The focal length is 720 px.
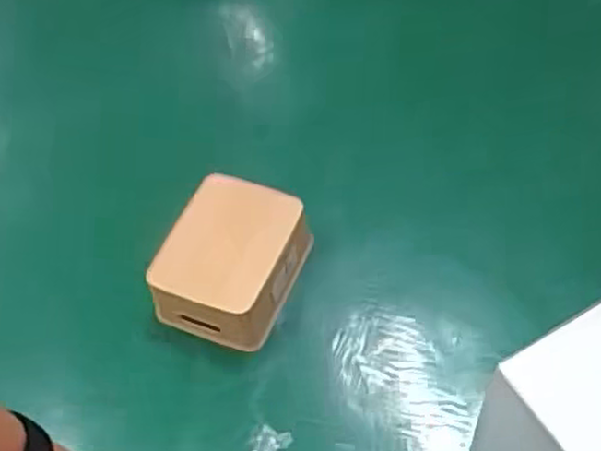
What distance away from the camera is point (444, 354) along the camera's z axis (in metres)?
1.094

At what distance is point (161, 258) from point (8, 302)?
2.070 feet

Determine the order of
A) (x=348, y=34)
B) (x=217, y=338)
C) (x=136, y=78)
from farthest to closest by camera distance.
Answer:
(x=136, y=78)
(x=348, y=34)
(x=217, y=338)

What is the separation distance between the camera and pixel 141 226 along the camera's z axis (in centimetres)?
147.3

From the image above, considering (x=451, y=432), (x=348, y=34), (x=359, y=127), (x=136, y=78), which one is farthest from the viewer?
(x=136, y=78)

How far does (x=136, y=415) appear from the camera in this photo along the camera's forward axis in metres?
1.105

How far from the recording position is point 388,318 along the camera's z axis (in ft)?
3.778

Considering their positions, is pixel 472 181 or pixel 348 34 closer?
pixel 472 181

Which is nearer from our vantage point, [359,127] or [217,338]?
[217,338]

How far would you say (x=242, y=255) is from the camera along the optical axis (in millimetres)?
1112

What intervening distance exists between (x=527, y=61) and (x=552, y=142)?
0.199 metres

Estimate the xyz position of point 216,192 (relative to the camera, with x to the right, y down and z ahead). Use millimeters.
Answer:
(-130, -50, 1163)

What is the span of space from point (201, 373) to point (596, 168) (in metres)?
0.891

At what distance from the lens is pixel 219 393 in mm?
1104

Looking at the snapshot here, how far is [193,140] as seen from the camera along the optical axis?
146.4 cm

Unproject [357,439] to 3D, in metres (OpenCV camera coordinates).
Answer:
(0.082, 0.313, 1.036)

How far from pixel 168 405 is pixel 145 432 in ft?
0.172

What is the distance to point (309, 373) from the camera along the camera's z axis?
110.5 centimetres

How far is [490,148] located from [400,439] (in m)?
0.714

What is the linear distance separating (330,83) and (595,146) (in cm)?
68.5

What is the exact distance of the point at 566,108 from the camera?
1.512 meters

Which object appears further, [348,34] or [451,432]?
[348,34]

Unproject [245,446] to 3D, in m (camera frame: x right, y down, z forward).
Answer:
(-0.079, 0.321, 1.041)
